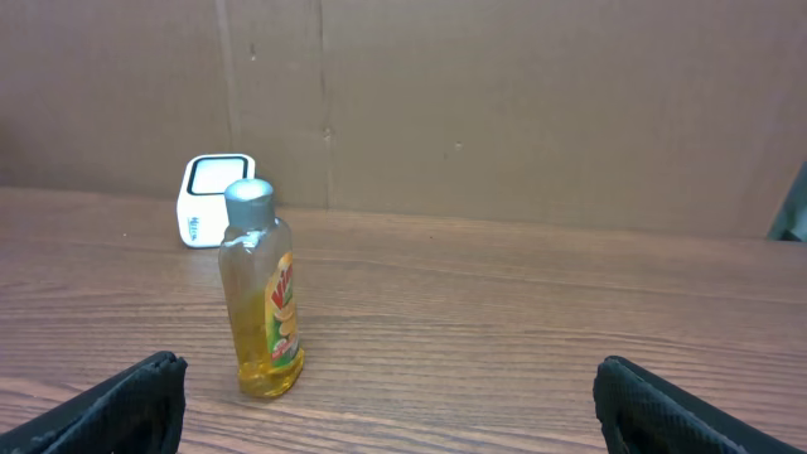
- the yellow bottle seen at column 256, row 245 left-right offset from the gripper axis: left by 9.6 cm
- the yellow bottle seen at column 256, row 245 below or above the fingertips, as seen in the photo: above
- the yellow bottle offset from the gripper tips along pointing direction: 16.8 cm
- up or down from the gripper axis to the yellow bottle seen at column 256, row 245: down
